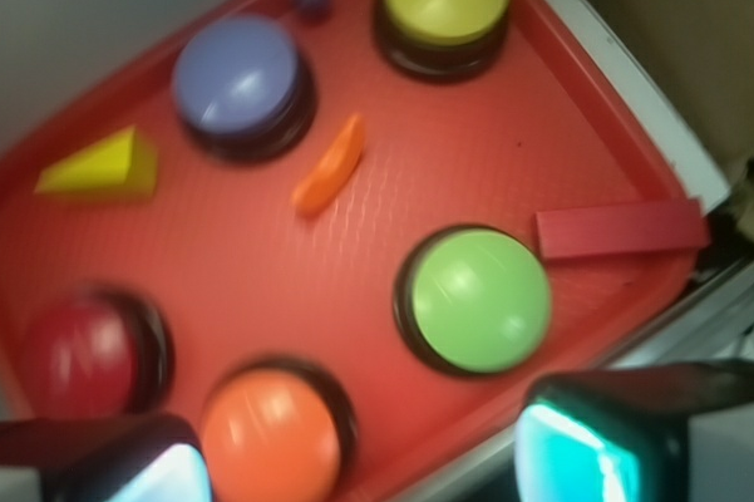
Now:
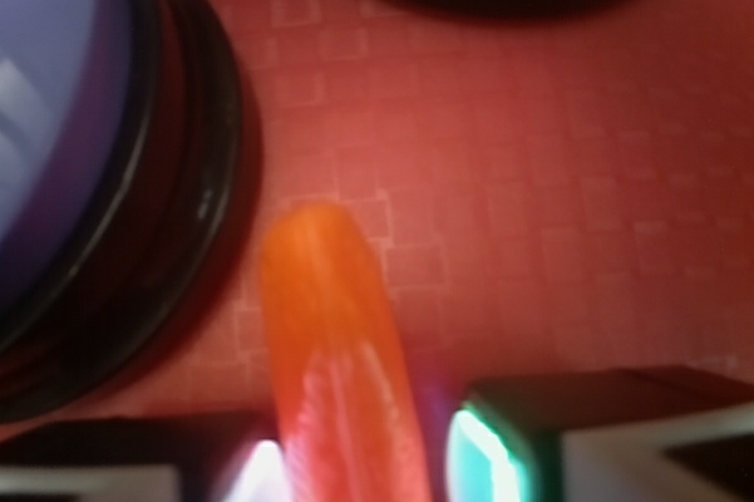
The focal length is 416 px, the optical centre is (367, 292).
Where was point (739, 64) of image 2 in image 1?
[493, 110]
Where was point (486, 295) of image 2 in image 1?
[387, 151]
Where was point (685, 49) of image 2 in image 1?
[474, 102]
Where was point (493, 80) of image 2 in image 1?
[410, 97]
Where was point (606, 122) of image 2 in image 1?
[438, 117]
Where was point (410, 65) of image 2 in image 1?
[389, 87]
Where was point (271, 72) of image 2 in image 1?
[350, 77]
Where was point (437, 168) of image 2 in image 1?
[386, 116]
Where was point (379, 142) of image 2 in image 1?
[373, 105]
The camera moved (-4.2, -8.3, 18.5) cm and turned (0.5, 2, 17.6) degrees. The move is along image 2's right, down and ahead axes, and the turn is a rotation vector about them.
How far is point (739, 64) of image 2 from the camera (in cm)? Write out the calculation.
In image 1: (493, 110)
Lens distortion: too large to triangulate
Depth by eye ~ 7.3 cm
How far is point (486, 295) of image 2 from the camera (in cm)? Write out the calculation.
In image 1: (387, 151)
Lens distortion: small
Without the rotation = (387, 151) rotated by (-0.5, -2, -17.6) degrees = (330, 158)
Disparity in x = 330 - 486 = -156 px
Pixels from centre = 330 - 367 = -37 px
Depth = (focal length * move right - pixels from centre * move ahead) / disparity = (416 * (-4.2) - (-37) * 18.5) / (-156) = (-1747.2 - (-684.5)) / (-156) = -1062.7 / (-156) = 6.8 cm
